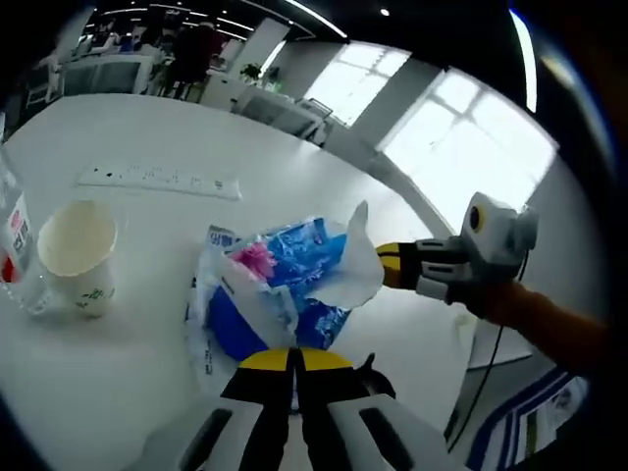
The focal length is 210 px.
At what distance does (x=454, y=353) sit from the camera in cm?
37.6

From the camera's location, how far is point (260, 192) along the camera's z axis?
1.206ft

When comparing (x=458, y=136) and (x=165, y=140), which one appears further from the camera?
(x=458, y=136)

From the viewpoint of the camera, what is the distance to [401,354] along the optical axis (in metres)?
0.291

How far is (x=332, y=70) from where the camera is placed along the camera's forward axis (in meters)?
2.872

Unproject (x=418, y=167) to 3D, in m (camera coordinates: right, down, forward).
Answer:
(1.373, -0.989, 2.126)

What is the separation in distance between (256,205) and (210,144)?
0.701 feet

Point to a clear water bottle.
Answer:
[14,250]

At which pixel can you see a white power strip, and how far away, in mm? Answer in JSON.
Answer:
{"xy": [162, 180], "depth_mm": 262}

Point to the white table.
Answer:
(128, 373)

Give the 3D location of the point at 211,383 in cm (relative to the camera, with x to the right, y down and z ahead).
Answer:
(-8.7, 12.4, 14.9)

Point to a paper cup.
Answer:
[78, 251]

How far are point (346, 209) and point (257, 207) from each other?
0.254m

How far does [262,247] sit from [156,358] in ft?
0.489

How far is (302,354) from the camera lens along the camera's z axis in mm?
96

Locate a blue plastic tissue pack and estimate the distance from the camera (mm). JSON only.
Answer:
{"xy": [280, 294], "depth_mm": 115}

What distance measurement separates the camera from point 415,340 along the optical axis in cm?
33.3

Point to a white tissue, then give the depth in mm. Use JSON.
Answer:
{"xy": [355, 263], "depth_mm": 131}

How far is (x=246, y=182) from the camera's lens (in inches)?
14.42

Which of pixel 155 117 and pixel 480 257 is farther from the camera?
pixel 155 117

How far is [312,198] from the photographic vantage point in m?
0.451

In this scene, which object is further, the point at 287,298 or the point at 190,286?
the point at 190,286

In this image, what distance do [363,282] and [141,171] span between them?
0.361 metres
